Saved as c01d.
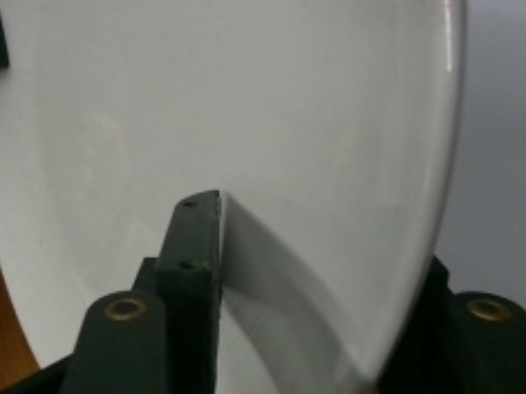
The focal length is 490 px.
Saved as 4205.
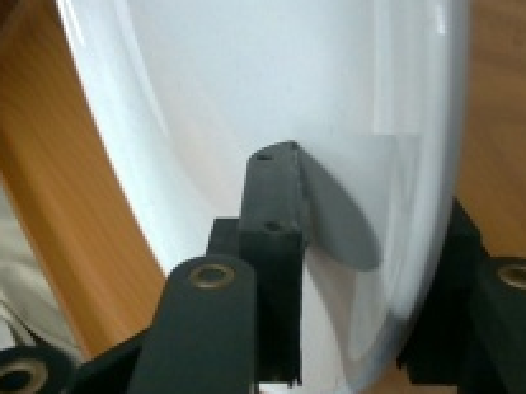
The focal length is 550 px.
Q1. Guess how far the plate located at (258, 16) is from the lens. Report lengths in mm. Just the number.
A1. 122

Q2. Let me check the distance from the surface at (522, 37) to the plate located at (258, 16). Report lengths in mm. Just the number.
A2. 76

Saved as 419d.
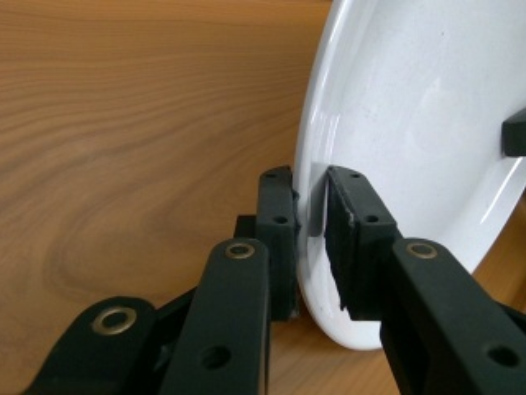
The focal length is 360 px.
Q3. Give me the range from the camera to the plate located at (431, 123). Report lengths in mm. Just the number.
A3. 165

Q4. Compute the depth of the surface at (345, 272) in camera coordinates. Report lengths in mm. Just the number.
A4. 83

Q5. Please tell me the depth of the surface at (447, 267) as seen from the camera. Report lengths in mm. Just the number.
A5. 67

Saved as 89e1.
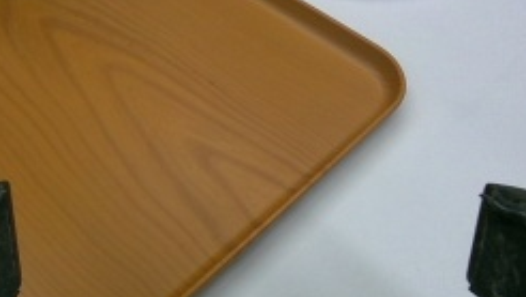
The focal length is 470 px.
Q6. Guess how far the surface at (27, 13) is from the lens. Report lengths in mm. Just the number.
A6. 291

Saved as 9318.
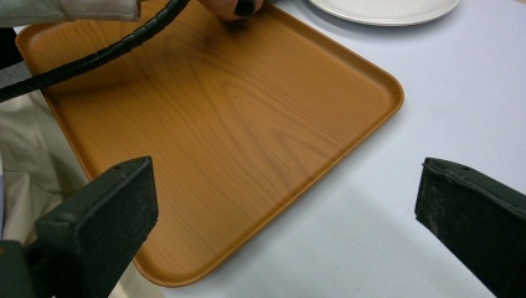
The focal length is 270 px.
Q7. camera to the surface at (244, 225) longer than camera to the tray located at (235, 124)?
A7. nope

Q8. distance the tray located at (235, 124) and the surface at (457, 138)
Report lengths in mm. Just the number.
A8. 190

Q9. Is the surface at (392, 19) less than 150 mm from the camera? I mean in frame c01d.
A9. yep

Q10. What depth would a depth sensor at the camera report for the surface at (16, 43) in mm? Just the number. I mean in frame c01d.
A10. 183

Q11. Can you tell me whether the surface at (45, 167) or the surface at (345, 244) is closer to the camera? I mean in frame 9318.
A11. surface at (345, 244)

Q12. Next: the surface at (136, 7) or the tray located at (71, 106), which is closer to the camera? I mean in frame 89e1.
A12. tray located at (71, 106)

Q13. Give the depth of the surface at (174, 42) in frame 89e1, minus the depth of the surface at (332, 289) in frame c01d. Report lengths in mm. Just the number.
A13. 209

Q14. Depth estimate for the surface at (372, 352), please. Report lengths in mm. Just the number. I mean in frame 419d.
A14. 164

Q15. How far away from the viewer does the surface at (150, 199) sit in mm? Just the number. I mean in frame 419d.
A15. 142

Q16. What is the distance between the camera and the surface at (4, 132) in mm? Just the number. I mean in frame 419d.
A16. 128

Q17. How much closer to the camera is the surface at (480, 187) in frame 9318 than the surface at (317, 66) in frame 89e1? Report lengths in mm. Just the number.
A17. 216

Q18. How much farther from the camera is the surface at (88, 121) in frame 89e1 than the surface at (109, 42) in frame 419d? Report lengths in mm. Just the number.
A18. 82

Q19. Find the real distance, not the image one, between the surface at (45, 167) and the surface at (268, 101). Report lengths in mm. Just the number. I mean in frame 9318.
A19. 273

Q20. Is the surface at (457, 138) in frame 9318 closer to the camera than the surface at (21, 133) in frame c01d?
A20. nope

